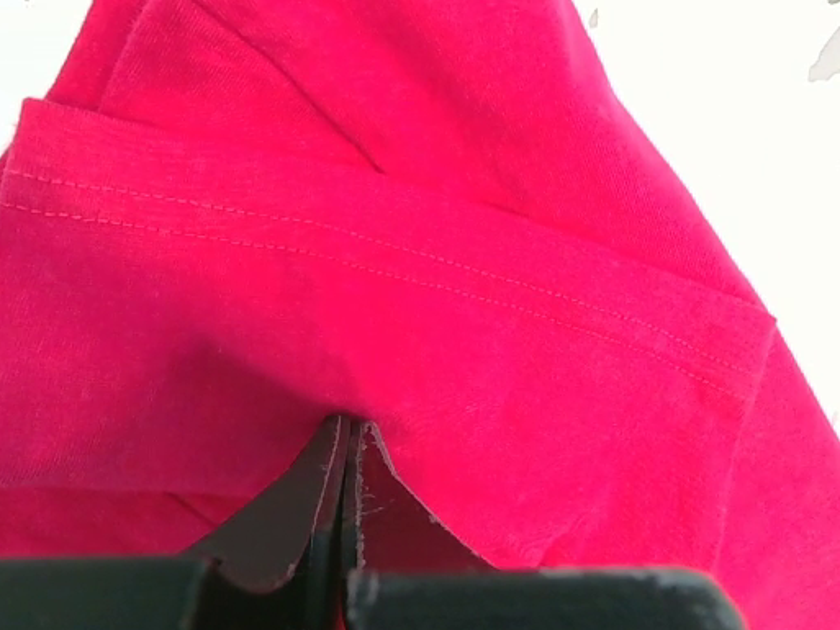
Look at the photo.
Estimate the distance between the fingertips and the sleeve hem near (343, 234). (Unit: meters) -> 0.05
